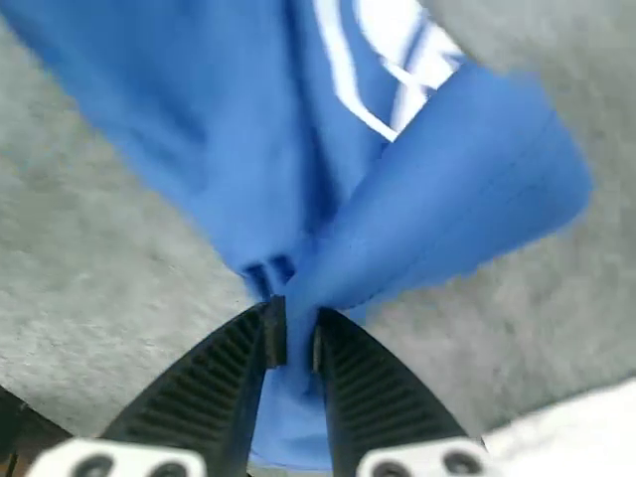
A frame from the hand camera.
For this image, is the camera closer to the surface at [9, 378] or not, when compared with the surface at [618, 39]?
No
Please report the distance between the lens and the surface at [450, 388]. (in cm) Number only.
25.3
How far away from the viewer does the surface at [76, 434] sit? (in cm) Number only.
26.7
